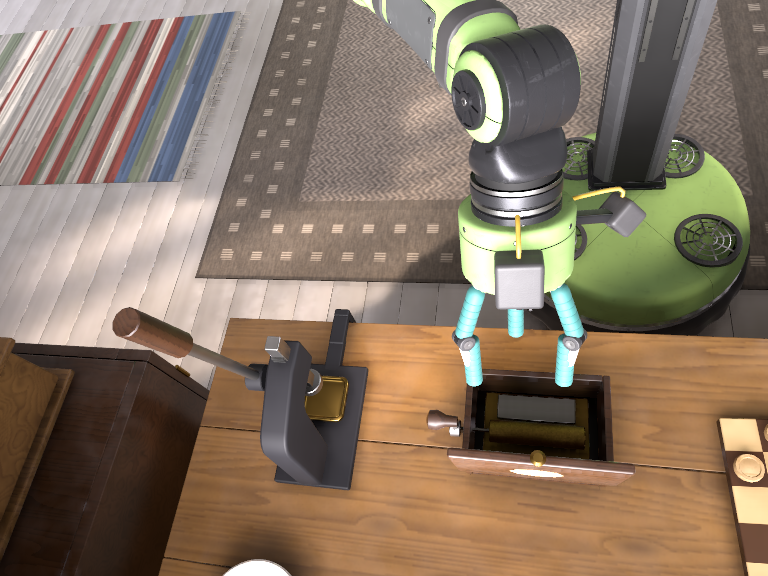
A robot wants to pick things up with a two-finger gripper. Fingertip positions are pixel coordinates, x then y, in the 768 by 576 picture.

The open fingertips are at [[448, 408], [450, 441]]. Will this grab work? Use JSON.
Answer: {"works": true}

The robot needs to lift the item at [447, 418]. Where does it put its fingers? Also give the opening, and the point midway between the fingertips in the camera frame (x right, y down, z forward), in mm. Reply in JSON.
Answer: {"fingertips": [[442, 444], [445, 409]], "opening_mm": 42, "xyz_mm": [71, 162, 685]}

